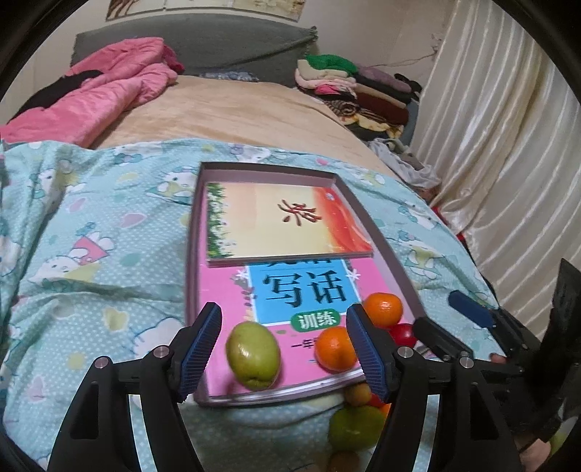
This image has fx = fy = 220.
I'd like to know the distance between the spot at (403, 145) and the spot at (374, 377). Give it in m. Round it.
1.72 metres
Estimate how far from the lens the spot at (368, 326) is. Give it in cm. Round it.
9 centimetres
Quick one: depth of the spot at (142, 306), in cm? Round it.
16 centimetres
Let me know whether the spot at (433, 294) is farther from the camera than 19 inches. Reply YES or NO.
NO
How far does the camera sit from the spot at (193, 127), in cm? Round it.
44 centimetres
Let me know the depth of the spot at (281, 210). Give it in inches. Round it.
11 inches
